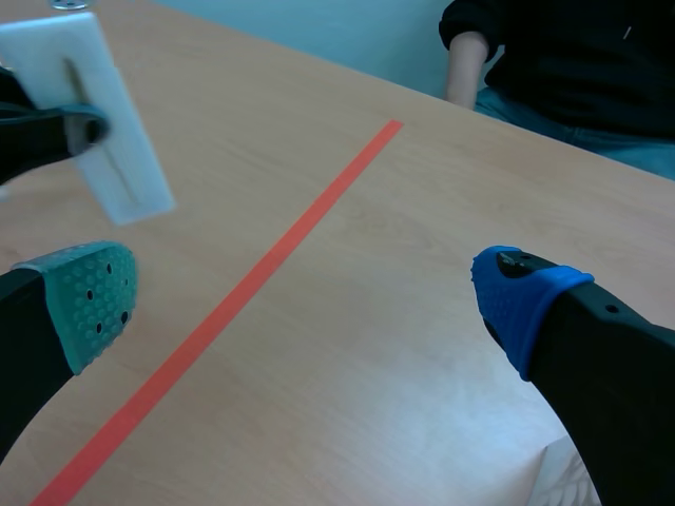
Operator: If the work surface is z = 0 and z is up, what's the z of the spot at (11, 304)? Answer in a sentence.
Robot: It's 26.5 cm up.
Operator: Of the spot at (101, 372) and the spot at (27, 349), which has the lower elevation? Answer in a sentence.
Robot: It's the spot at (101, 372).
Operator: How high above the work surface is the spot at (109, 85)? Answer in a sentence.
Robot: It's 20.5 cm up.
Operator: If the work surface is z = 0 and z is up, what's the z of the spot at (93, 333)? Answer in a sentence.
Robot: It's 24.4 cm up.
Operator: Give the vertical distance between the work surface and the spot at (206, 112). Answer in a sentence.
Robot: Its height is 0.0 cm.
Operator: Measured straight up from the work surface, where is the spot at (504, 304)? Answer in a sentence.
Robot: Its height is 24.4 cm.
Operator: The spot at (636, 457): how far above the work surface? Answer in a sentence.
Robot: It's 25.9 cm up.
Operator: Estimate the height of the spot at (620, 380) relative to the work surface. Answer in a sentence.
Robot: Its height is 26.5 cm.
